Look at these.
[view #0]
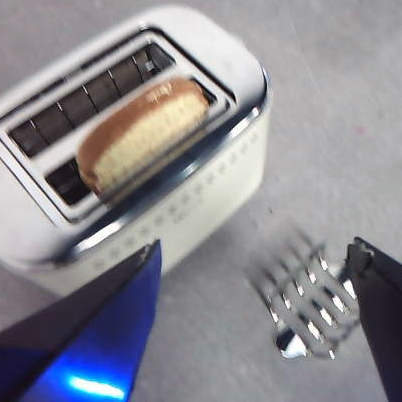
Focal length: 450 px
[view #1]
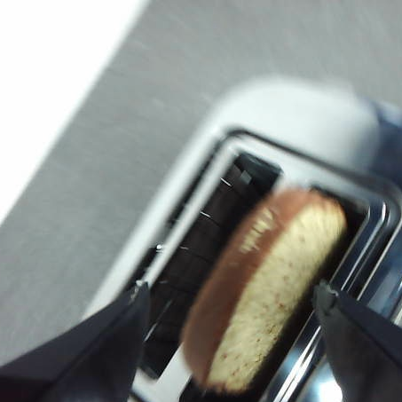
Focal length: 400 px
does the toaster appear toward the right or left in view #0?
left
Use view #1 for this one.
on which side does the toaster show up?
right
